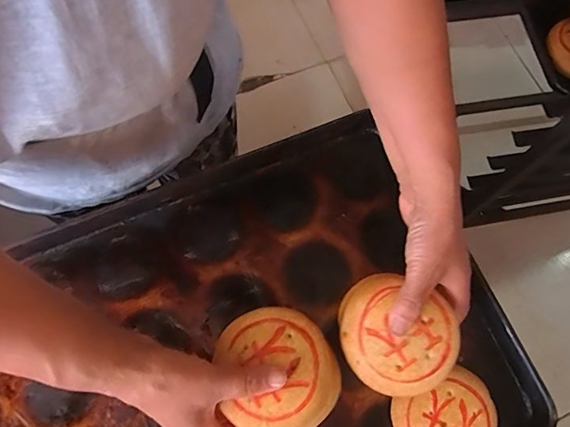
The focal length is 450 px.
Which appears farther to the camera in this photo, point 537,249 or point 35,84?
point 537,249

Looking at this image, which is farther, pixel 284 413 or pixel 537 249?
pixel 537 249

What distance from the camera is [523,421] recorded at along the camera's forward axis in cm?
44.6

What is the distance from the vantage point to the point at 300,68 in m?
1.447

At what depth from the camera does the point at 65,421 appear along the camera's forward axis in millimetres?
459

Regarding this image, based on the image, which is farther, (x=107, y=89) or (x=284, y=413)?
(x=284, y=413)

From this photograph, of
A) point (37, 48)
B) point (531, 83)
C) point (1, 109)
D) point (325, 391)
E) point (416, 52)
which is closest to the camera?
point (37, 48)

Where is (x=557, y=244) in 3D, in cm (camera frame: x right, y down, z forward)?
(78.5, 9.1, 123.4)

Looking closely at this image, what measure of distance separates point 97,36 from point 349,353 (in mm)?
299

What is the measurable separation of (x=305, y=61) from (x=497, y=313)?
117.1cm

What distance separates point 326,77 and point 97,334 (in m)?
1.236

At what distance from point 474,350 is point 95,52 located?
1.495 ft

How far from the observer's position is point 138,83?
28.0cm

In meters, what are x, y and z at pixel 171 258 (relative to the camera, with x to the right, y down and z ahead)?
(-0.127, 0.051, 0.515)

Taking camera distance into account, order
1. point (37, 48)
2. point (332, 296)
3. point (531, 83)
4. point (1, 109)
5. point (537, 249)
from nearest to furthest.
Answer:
point (37, 48) < point (1, 109) < point (332, 296) < point (537, 249) < point (531, 83)

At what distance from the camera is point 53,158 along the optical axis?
39.5 centimetres

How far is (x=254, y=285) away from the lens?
0.498 metres

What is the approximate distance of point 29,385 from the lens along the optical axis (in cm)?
46.8

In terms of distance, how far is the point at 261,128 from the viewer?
4.648 ft

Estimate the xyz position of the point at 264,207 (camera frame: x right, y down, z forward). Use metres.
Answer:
(-0.023, -0.007, 0.524)

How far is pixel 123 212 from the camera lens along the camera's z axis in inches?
20.34

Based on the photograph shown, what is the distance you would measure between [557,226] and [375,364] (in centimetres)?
112.2

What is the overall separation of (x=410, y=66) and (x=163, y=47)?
0.178 meters
